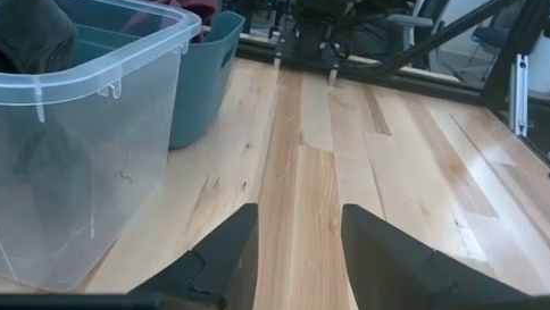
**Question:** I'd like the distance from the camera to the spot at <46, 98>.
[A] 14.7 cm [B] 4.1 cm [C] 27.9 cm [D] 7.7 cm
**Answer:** A

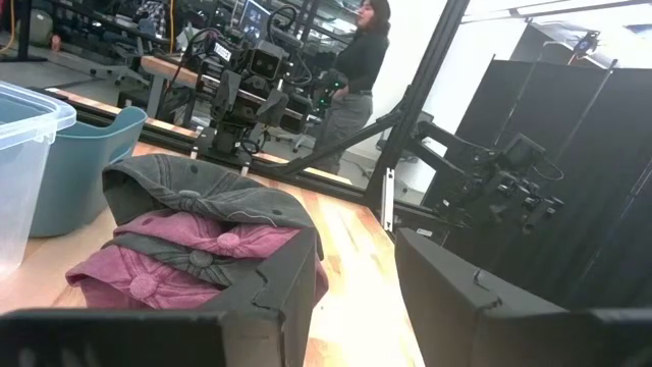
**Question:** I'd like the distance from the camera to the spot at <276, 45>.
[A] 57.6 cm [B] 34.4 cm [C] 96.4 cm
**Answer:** A

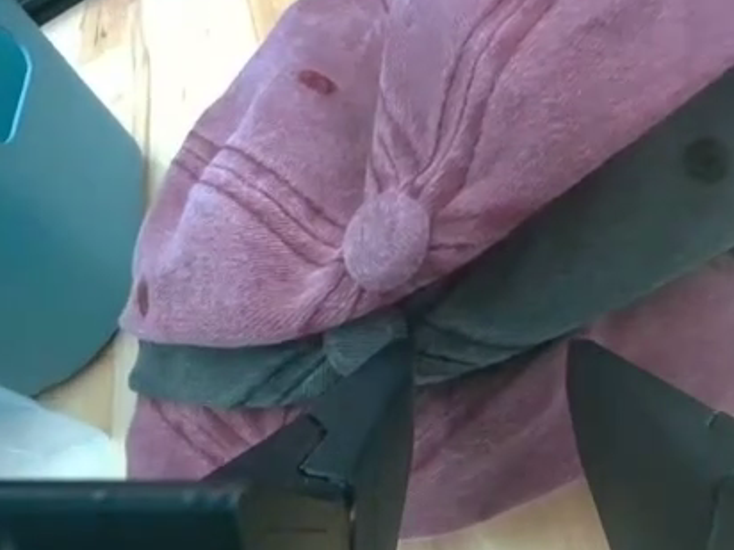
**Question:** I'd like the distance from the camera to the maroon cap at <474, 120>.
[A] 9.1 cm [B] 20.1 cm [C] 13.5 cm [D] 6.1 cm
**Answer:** A

